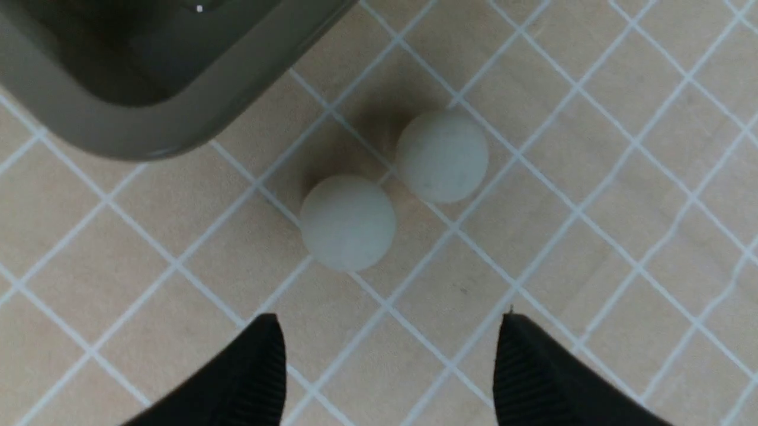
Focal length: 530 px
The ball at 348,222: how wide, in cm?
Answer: 3.8 cm
